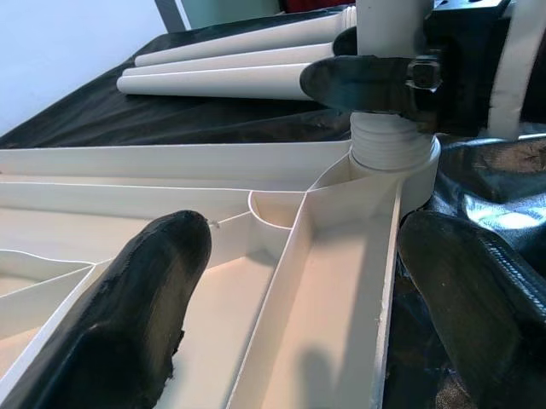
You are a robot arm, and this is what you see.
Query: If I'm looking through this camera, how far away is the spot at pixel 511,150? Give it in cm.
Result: 22.7 cm
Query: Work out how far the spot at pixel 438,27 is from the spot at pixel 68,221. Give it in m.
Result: 0.281 m
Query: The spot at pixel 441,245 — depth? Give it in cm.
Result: 8.1 cm
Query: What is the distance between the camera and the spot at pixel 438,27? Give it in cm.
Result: 13.5 cm
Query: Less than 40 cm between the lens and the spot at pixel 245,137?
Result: yes
